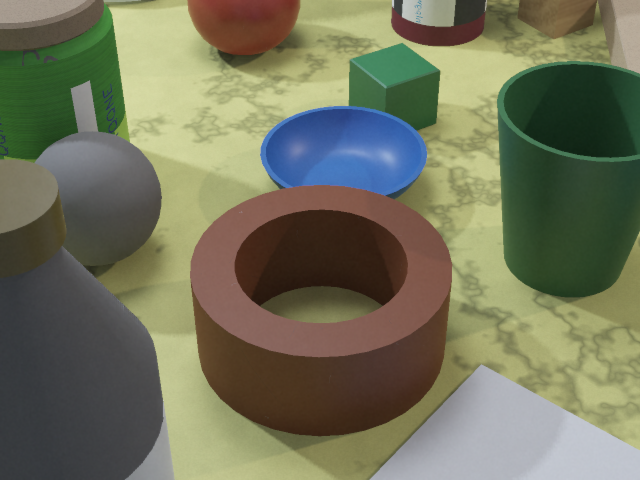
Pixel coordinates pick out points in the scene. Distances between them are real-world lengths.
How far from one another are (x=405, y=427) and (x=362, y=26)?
0.358 metres

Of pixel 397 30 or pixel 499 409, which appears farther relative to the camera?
pixel 397 30

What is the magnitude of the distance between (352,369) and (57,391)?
0.595 ft

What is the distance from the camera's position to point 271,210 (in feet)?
1.614

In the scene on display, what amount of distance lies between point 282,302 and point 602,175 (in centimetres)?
16.3

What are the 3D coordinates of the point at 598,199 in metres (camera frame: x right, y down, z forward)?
(0.123, -0.018, 0.466)

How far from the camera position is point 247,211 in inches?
19.35

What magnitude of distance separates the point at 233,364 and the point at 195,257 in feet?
0.178

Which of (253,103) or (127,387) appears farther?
(253,103)

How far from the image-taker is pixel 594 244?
48.8 centimetres

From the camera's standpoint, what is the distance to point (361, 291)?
1.699ft

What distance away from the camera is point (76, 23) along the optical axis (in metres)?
0.511

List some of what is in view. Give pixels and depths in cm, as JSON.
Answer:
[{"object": "bowl", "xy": [344, 150], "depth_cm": 60.4}]

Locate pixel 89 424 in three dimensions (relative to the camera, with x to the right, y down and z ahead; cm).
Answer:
(-5.9, 4.7, 26.8)

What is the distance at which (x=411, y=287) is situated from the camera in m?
0.451

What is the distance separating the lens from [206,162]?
23.81 inches

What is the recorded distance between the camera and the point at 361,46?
70.8 centimetres

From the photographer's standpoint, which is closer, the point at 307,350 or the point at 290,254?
the point at 307,350
